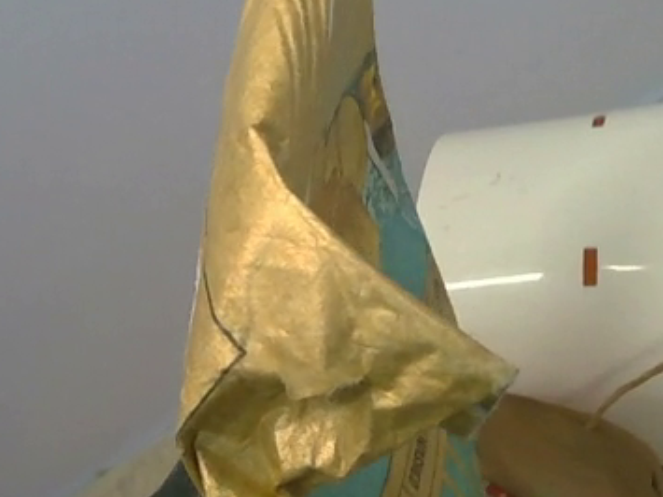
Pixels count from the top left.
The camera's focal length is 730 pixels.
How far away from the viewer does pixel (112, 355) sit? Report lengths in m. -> About 0.68 m.
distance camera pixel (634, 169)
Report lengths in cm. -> About 44 cm.
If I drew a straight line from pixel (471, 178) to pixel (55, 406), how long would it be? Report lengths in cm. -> About 46 cm.
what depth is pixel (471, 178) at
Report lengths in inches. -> About 19 in.
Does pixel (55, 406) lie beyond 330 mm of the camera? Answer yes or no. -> Yes.
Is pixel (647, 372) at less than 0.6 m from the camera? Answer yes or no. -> Yes.
